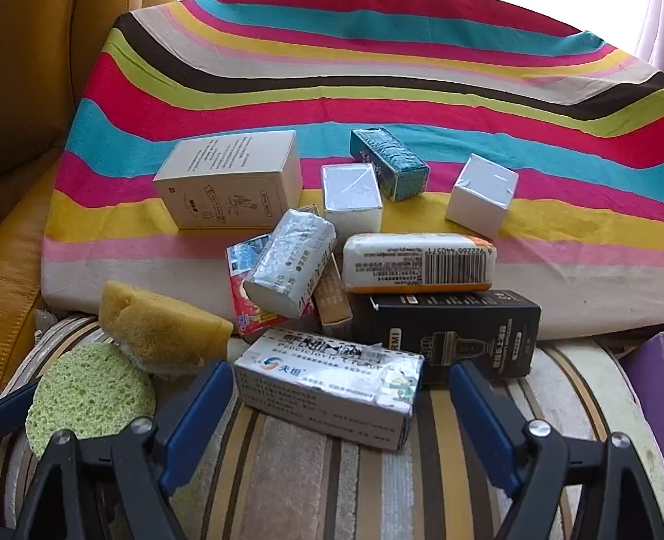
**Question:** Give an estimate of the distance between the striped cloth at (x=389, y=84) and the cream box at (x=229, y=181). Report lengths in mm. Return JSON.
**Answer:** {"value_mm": 293}

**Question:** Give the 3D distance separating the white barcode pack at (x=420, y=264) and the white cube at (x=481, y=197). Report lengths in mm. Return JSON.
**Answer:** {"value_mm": 82}

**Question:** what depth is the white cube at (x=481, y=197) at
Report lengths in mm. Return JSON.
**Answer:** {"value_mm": 183}

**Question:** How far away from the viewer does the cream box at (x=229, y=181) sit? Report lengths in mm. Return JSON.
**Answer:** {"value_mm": 184}

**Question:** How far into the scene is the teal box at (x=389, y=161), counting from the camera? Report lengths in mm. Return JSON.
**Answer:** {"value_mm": 211}

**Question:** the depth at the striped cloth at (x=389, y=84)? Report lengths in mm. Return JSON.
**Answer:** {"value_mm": 360}

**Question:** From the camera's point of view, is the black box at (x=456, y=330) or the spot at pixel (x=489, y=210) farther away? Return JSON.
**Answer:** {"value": "spot at pixel (x=489, y=210)"}

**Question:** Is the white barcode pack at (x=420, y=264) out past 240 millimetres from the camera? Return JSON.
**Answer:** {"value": false}

